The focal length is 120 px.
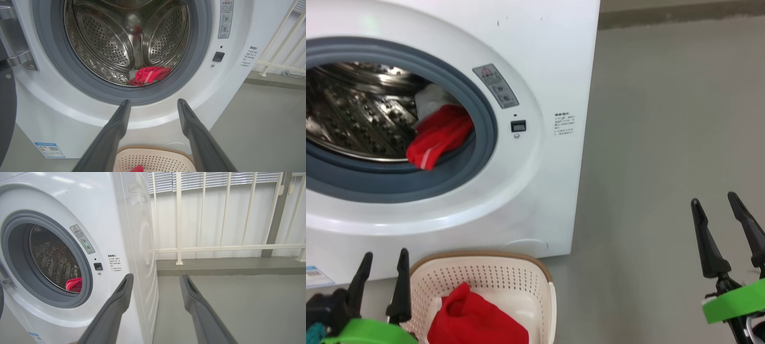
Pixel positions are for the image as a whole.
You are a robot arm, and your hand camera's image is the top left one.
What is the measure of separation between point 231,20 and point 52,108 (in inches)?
17.24

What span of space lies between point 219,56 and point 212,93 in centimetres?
9.8

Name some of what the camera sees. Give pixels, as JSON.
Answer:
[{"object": "metal hinge bracket", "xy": [20, 60]}]

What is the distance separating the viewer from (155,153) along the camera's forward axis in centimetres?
40.3

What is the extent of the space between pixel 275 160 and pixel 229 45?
729 millimetres

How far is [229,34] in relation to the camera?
237 mm

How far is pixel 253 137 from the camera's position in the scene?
2.185 feet

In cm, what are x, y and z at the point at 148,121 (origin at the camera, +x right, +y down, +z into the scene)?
(-1.4, 10.8, 36.1)

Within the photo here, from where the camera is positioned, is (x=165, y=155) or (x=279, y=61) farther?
(x=279, y=61)

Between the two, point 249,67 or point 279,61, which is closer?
point 249,67

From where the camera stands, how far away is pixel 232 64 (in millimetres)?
266

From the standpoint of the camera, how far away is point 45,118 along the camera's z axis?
0.291m

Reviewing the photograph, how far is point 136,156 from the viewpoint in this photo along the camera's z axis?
1.329 ft

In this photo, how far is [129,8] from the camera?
445mm

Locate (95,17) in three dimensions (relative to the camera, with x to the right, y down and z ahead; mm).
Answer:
(-230, -277, 457)

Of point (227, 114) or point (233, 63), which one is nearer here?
point (233, 63)

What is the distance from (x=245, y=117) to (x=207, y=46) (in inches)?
33.10

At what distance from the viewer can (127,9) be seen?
0.449 metres
